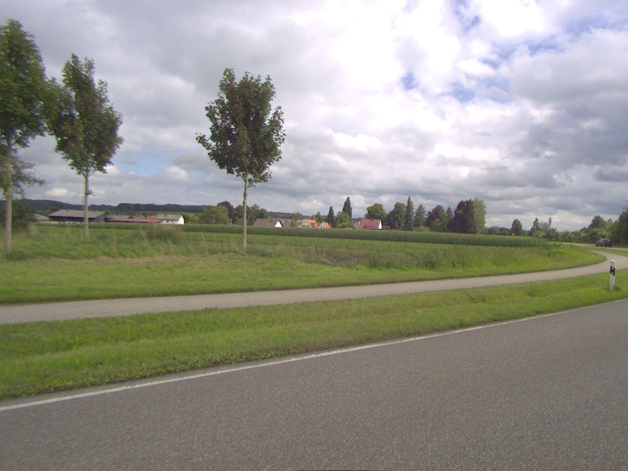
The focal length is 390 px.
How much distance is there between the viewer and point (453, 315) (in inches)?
291

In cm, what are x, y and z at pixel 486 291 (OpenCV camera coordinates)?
(523, 164, 1137)

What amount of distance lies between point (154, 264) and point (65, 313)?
17.3 feet

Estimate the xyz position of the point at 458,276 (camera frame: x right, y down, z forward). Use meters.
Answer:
(6.00, 1.64, 15.64)

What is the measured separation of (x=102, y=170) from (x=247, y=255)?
867 cm

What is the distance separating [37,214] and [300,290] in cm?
1807

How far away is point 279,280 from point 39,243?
9.45 meters

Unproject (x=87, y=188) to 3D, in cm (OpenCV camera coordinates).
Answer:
(-990, -196, 1775)

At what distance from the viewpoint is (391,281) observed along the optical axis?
13.9m

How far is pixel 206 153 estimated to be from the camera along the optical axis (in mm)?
15823

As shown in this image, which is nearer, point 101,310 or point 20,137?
point 101,310

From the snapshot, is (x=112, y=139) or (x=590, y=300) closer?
(x=590, y=300)

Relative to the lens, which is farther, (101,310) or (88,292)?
(88,292)

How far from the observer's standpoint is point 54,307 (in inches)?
330

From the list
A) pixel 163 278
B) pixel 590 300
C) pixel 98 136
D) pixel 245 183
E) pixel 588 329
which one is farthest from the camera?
pixel 98 136

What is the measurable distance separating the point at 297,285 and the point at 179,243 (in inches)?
257

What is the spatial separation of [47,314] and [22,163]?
17.5 metres

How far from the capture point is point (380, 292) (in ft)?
34.9

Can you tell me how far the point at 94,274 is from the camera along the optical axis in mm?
11419

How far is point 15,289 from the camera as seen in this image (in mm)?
9579

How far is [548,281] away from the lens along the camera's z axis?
1396 centimetres

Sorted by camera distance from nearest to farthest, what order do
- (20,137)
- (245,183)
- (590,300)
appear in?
(590,300), (20,137), (245,183)

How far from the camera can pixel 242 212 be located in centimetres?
1566
